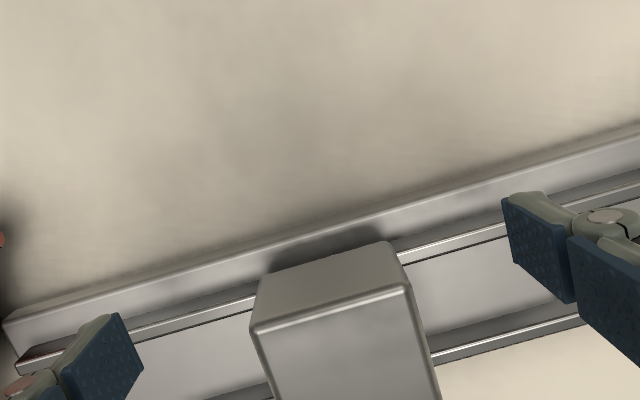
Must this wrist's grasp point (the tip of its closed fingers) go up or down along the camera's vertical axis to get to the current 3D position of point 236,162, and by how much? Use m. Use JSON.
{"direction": "up", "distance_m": 0.048}

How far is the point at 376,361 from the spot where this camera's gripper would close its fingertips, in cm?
3.5

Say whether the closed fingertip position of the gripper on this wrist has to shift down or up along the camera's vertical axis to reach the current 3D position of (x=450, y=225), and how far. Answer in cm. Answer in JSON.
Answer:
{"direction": "up", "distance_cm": 1.9}

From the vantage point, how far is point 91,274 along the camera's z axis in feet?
0.752

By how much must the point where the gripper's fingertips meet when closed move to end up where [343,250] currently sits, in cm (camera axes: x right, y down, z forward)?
(1.2, -0.8, 4.6)

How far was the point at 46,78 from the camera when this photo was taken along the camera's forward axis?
205 mm

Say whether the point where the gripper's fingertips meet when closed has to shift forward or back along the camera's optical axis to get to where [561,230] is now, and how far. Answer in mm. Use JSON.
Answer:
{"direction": "back", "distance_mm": 39}

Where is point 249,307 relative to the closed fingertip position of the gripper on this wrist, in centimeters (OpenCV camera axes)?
(-2.9, 1.6, 3.5)

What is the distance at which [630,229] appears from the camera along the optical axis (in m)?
0.116

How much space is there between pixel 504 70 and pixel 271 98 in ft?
0.340

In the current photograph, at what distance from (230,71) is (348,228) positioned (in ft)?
0.282

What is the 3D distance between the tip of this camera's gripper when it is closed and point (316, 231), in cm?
4.6

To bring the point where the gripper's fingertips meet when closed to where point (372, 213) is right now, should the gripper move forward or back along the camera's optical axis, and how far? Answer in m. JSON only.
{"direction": "forward", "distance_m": 0.042}

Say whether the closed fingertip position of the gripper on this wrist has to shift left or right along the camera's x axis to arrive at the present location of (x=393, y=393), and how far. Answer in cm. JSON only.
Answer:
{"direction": "right", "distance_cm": 2.8}

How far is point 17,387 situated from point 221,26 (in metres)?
0.150

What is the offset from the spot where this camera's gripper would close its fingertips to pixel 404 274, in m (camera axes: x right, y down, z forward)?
(0.032, -0.004, 0.002)

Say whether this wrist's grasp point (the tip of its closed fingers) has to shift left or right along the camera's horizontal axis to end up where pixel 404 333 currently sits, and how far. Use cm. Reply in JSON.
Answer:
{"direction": "right", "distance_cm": 3.1}

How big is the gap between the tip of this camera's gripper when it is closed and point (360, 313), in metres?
0.018

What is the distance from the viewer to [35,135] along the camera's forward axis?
0.211 metres

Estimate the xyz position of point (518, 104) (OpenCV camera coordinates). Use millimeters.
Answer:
(89, -43, 213)
